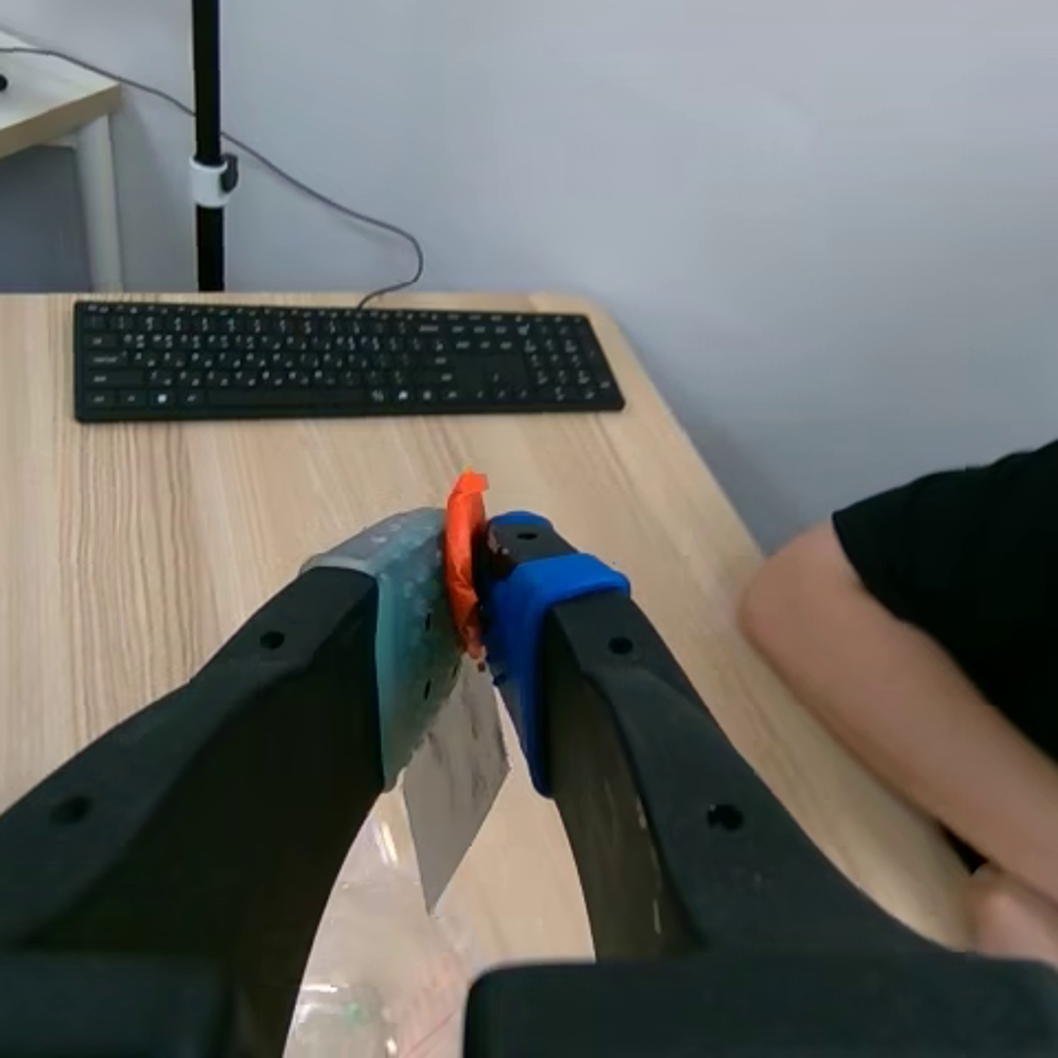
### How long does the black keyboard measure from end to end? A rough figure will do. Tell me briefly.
That's around 41 cm.

